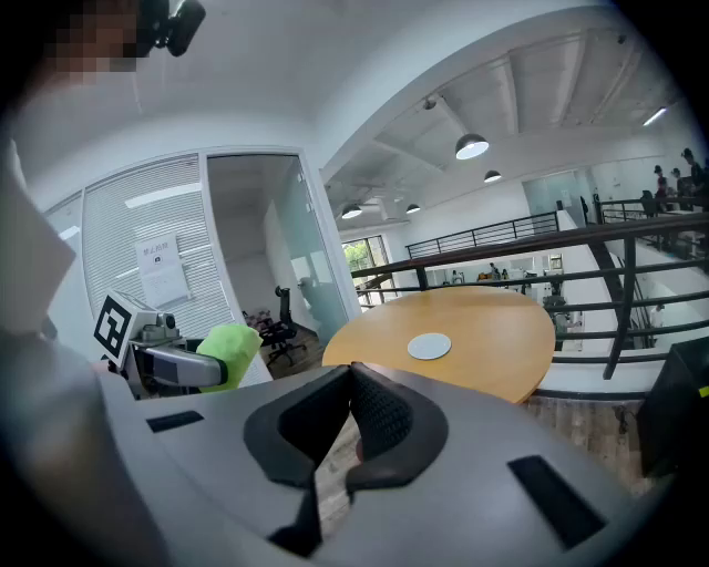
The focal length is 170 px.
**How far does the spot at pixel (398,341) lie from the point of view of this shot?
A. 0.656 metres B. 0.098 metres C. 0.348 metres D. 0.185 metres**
A

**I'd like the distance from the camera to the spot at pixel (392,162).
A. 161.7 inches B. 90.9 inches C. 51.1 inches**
A

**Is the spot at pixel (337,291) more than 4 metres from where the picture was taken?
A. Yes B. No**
B

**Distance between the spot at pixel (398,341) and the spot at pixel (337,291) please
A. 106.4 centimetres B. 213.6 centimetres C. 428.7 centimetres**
A

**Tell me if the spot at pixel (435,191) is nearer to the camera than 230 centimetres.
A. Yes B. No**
B

